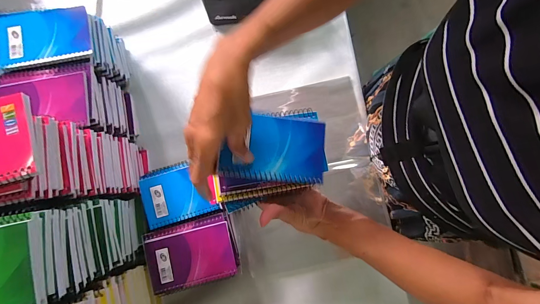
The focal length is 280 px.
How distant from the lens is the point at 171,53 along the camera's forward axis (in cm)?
56.0

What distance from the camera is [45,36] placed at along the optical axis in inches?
16.20

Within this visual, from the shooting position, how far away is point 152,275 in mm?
431

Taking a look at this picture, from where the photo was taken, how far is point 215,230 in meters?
0.442

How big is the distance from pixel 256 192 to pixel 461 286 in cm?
25.5

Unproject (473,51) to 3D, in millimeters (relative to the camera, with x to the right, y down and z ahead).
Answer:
(153, -75, 208)

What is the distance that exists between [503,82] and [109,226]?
0.438 m

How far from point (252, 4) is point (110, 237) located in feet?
1.507

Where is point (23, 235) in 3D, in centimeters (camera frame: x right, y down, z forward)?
(-22.8, 7.7, 25.7)

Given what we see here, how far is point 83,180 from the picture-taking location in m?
0.357

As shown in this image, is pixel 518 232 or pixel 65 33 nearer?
pixel 518 232

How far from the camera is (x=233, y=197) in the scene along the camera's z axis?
13.76 inches

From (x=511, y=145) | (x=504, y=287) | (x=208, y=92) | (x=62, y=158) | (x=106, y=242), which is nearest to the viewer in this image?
(x=511, y=145)

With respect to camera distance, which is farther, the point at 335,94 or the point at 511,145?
the point at 335,94

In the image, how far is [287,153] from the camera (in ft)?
1.116

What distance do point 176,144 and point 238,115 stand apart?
0.313m

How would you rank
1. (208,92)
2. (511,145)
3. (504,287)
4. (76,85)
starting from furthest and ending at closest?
(76,85) → (504,287) → (208,92) → (511,145)

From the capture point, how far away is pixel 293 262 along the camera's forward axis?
0.488 meters

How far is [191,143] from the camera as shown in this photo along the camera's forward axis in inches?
10.85

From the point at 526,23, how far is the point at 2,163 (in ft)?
1.403

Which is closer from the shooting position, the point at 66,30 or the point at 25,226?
the point at 25,226

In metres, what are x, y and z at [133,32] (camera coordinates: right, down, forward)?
(-0.281, -0.246, 0.571)

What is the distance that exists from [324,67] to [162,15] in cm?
35.2
